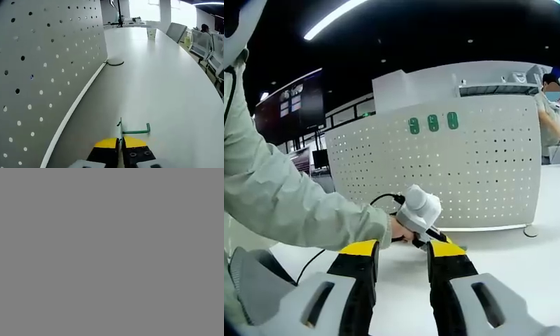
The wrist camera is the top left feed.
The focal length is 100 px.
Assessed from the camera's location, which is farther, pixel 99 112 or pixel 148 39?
pixel 148 39

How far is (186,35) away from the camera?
3121 millimetres

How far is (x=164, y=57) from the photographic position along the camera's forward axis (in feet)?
1.00

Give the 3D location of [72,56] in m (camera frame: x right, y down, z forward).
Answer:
(-0.071, -0.049, 0.156)

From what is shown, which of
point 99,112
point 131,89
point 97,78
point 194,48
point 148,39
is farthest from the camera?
point 194,48

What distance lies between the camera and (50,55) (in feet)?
0.36

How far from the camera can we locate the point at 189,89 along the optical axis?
16.5 cm

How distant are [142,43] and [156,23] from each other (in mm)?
5518

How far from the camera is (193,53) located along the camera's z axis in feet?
4.70

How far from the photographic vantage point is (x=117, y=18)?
1697mm

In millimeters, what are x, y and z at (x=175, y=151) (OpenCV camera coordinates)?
(84, 88, 82)

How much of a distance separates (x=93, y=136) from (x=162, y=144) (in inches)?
3.90

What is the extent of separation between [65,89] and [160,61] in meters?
0.28

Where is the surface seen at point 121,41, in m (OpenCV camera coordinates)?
(0.054, -0.266, 0.548)

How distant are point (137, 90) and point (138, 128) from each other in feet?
0.27

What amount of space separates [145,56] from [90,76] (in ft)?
0.69

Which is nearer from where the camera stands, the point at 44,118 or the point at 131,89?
the point at 44,118

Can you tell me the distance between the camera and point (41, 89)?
0.329 feet

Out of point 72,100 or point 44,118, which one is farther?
point 72,100

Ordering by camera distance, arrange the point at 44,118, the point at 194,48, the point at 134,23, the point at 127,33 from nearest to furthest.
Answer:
the point at 44,118, the point at 127,33, the point at 194,48, the point at 134,23

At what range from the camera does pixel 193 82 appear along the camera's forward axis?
0.18 m

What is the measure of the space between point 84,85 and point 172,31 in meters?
0.92

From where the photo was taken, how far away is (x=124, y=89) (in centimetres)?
19.6
